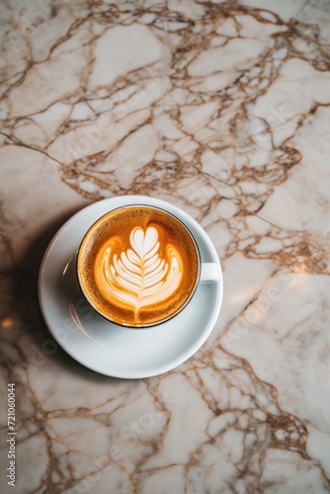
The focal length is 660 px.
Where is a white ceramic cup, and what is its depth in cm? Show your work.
Pixel: (110, 295)
Edge pixels: (81, 288), (204, 231)
Size in pixels = √((204 − 81)² + (288 − 231)²) = 136 px
True size ≈ 10.5 cm
Depth = focal length × true size / size in pixels = 660 × 10.5 / 136 = 51.0 cm
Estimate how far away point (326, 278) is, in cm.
57.0
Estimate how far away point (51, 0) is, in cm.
60.6
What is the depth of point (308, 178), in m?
0.589
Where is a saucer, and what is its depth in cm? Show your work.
Pixel: (106, 334)
Edge pixels: (42, 265), (201, 346)
Size in pixels = √((201 − 42)² + (346 − 265)²) = 178 px
True size ≈ 14.0 cm
Depth = focal length × true size / size in pixels = 660 × 14.0 / 178 = 51.9 cm
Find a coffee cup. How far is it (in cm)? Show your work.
Pixel: (141, 264)
Edge pixels: (78, 280), (199, 250)
Size in pixels = √((199 − 78)² + (280 − 250)²) = 125 px
True size ≈ 9.5 cm
Depth = focal length × true size / size in pixels = 660 × 9.5 / 125 = 50.2 cm
